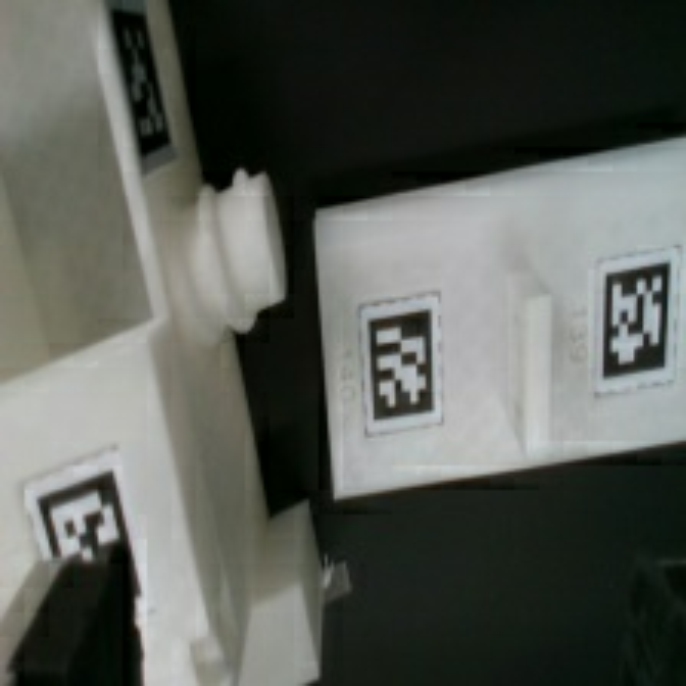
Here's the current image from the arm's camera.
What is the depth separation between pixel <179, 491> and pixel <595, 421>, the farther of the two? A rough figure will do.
42 mm
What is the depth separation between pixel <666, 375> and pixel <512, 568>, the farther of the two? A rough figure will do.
27 mm
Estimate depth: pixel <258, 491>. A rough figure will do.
173 mm
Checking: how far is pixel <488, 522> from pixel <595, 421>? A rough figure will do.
42 mm
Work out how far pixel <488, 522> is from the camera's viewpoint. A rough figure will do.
180 mm
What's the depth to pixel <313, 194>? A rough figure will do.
159 mm
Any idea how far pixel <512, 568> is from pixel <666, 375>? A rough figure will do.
64 mm
